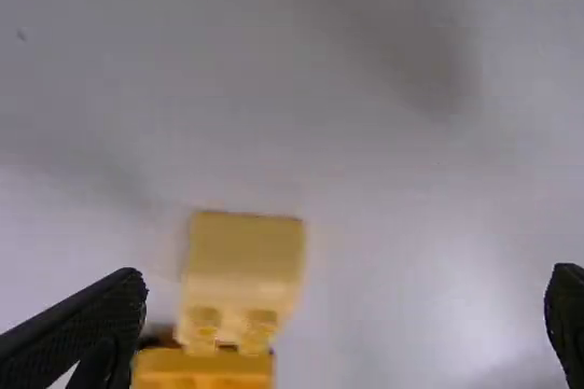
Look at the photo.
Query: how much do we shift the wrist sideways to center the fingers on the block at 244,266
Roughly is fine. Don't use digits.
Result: three centimetres left
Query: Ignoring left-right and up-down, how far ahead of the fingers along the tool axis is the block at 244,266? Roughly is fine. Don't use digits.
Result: two centimetres
